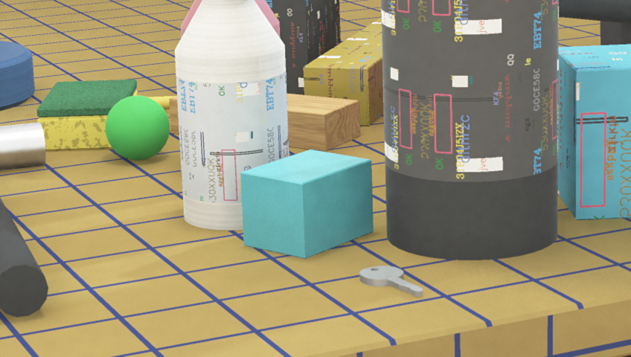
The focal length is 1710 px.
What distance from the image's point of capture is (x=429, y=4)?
0.815m

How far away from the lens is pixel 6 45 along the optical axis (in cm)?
126.8

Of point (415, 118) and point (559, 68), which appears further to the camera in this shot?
point (559, 68)

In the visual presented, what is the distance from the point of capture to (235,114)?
891mm

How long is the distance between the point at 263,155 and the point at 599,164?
0.176 meters

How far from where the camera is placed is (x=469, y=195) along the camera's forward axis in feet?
2.736

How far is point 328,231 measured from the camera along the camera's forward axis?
864mm

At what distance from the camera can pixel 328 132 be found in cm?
106.6

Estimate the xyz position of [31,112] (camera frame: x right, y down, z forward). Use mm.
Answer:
(-200, -46, 1205)

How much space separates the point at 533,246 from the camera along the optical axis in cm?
85.0

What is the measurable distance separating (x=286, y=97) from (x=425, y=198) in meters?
0.113

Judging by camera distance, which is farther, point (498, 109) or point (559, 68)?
point (559, 68)

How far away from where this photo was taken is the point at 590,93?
0.885 meters

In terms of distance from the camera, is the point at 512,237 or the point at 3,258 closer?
the point at 3,258

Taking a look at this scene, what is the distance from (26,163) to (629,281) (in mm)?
408

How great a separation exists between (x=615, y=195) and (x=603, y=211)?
0.010 m

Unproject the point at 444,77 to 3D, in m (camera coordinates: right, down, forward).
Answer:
(0.062, -0.048, 0.821)

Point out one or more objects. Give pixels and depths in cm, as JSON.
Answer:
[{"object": "ball", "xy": [137, 127], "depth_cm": 103.9}, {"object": "key", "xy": [388, 279], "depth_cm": 80.8}]
